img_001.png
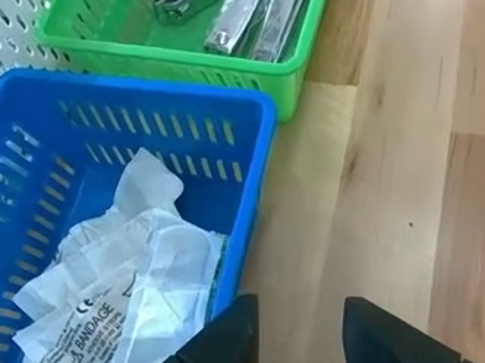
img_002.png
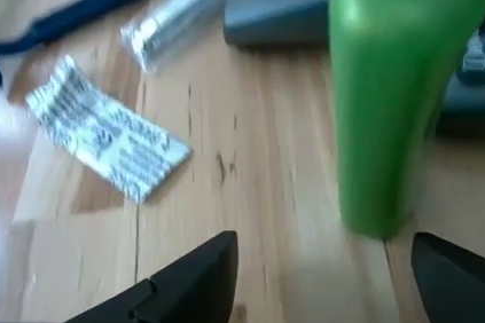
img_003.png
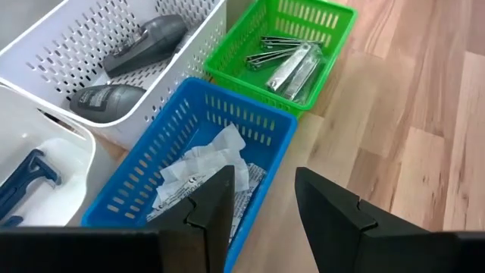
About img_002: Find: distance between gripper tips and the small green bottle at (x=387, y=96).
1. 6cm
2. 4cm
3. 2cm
1
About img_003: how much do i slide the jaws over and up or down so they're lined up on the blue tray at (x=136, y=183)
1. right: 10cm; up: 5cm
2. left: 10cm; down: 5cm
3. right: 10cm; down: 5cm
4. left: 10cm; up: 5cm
2
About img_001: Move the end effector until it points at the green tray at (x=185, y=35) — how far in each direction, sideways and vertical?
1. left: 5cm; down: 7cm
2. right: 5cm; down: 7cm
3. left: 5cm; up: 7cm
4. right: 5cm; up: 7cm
3
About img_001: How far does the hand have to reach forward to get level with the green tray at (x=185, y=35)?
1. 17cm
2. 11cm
1
